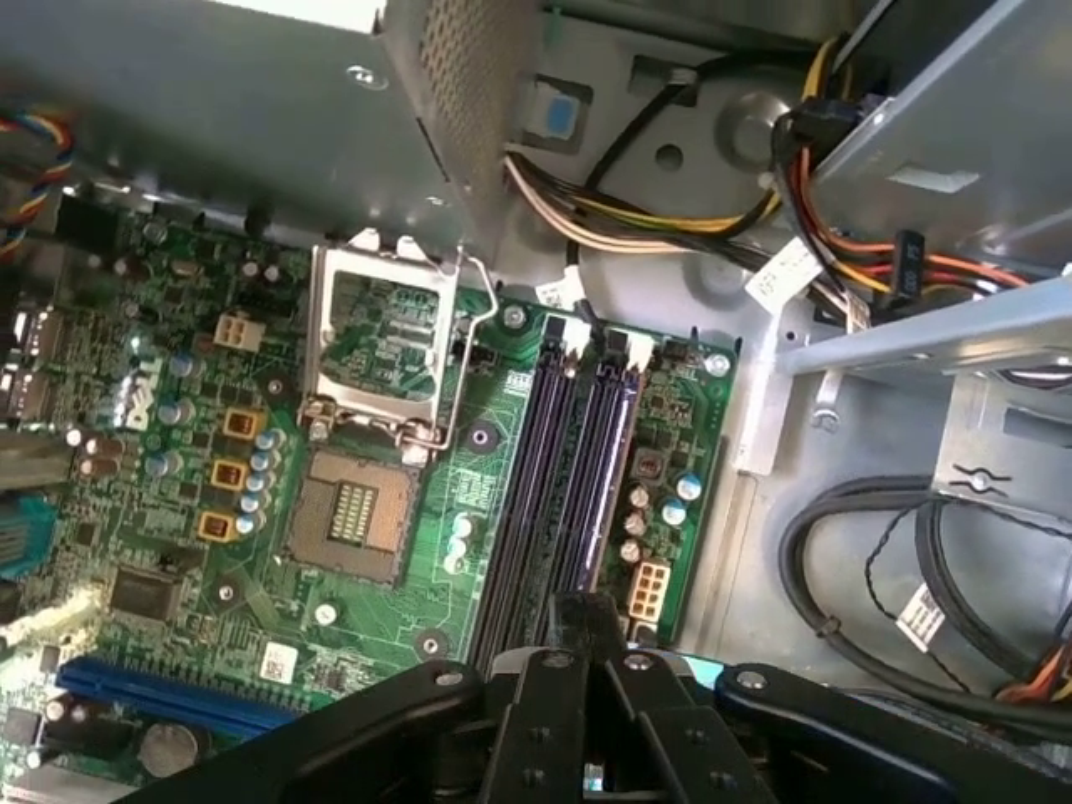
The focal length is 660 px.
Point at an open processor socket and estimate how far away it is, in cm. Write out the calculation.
Position in the image: (354, 511)
Opposite edges: (297, 501), (411, 530)
Span in pixels = sqrt((411 - 297)^2 + (530 - 501)^2) = 118 px
Physical span: about 4.1 cm
Distance = focal length * physical span / span in pixels = 660 * 4.1 / 118 = 22.9 cm
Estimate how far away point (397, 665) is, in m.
0.23
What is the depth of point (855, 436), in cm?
24.0
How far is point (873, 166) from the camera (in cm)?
17.1
